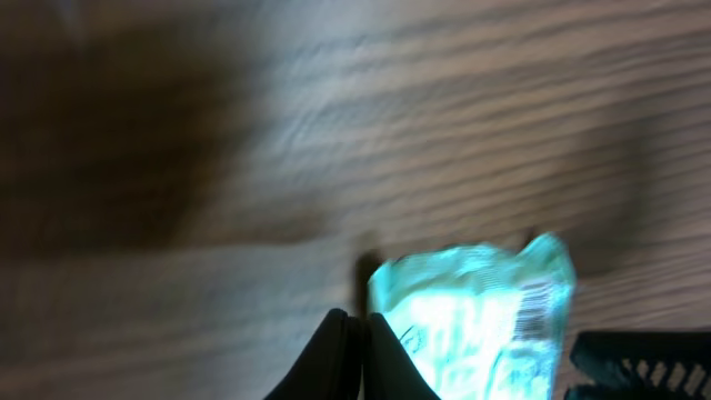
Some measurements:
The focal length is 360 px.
Q: depth of the surface at 147,168
A: 9.4cm.
Q: what depth is the surface at 394,211 at
A: 12.2cm.
Q: How far into the scene is the surface at 451,117, counting from the camera?
A: 11.8cm.
